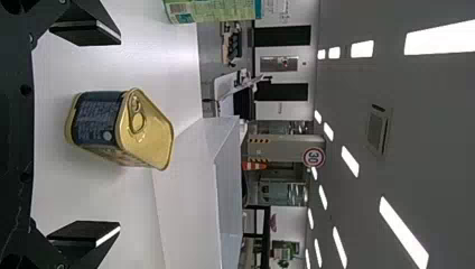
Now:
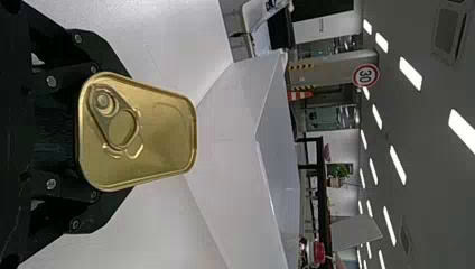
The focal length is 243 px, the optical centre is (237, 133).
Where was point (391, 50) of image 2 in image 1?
[336, 140]
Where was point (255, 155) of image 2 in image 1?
[210, 174]
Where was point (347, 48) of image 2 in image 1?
[301, 132]
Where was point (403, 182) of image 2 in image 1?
[345, 267]
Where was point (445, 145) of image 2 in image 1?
[378, 230]
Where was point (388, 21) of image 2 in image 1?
[334, 116]
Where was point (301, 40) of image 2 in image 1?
[262, 118]
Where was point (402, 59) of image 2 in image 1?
[344, 149]
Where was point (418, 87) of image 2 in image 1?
[355, 174]
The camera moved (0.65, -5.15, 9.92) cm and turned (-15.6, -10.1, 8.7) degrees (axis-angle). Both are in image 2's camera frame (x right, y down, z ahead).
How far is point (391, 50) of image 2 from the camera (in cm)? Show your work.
Match in image 1: (336, 140)
Lens distortion: small
With the camera's turn undone = (336, 140) rotated by (15.6, 10.1, -8.7) degrees = (390, 49)
Parallax in x = 390 − 391 = -1 px, too small to triangulate
Depth by eye ≈ 536.3 cm
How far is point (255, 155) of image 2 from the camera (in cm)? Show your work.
Match in image 1: (210, 174)
Lens distortion: small
With the camera's turn undone = (210, 174) rotated by (15.6, 10.1, -8.7) degrees = (255, 108)
Parallax in y = 108 − 155 = -47 px
Pixels from centre = 108 − 133 = -25 px
Depth = (focal length × move down − pixels from centre × move ahead) / parallax = (243 × (-5.15) − (-25) × 9.92) / (-47) = (-1251.45 − (-248)) / (-47) = -1003.45 / (-47) = 21.4 cm
